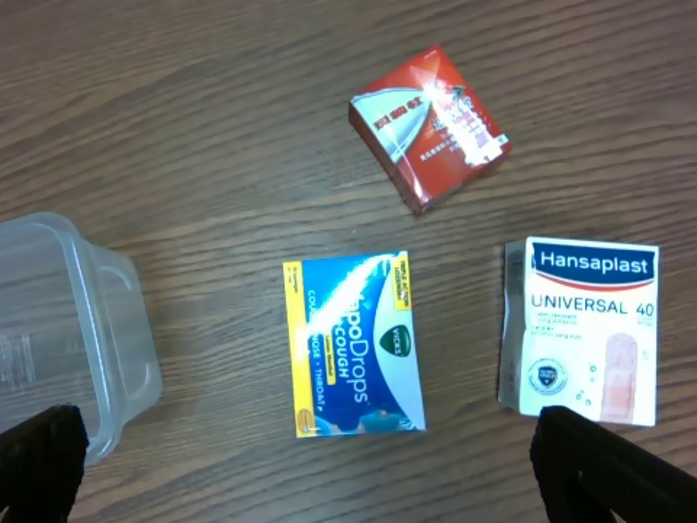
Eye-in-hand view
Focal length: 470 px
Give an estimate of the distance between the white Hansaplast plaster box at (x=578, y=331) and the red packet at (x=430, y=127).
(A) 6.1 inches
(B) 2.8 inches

A

